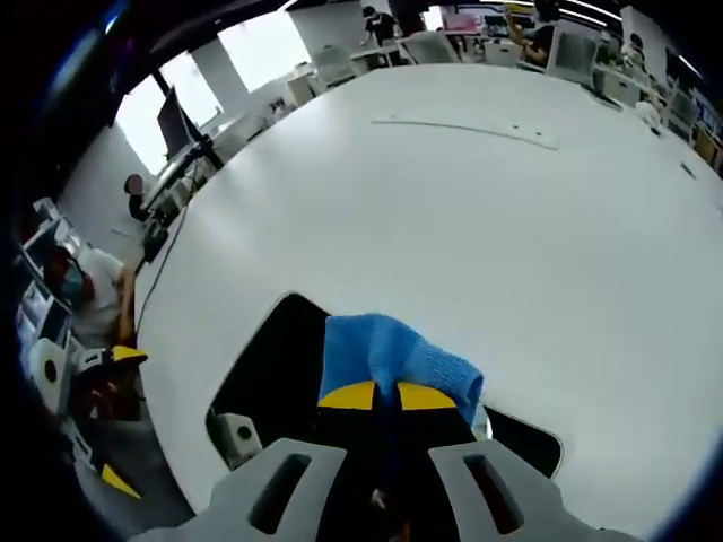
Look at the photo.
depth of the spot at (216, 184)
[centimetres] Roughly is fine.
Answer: 46 centimetres
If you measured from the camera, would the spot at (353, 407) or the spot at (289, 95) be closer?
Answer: the spot at (353, 407)
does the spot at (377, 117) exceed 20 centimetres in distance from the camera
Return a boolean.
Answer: true
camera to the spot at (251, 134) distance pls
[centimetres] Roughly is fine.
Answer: 365 centimetres
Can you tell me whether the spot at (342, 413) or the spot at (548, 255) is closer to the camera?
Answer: the spot at (342, 413)
